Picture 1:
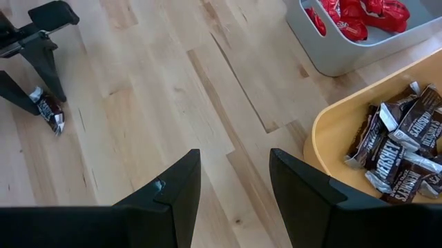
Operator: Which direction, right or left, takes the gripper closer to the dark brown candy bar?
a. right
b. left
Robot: a. right
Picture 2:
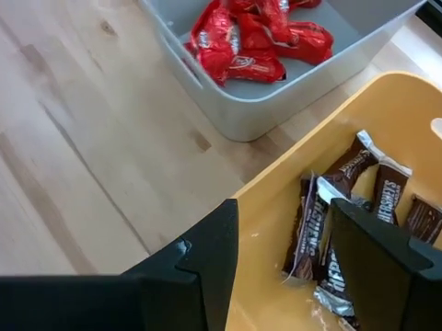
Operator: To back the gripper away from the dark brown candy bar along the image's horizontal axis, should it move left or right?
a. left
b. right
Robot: a. left
